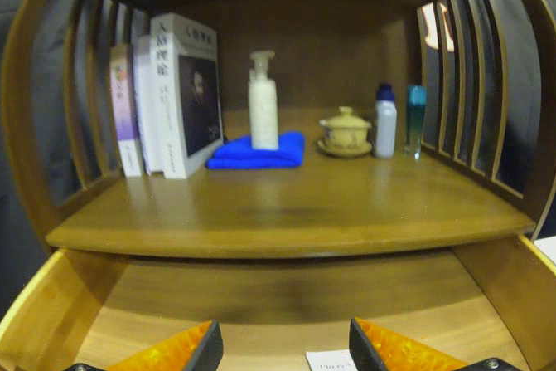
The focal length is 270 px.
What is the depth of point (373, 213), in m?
0.239
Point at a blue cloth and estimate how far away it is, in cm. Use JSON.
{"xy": [236, 154], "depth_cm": 37.5}
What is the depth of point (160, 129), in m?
0.320
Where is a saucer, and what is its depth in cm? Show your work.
Location: (328, 150)
Edges: (318, 146), (371, 150)
Size in the image = √((371 - 318)² + (150 - 146)²) = 53 px
Actual size ≈ 8.2 cm
Depth = focal length · actual size / size in the image = 270 · 8.2 / 53 = 41.8 cm
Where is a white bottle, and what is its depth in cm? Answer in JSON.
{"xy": [262, 85], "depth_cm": 36.3}
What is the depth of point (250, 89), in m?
0.370
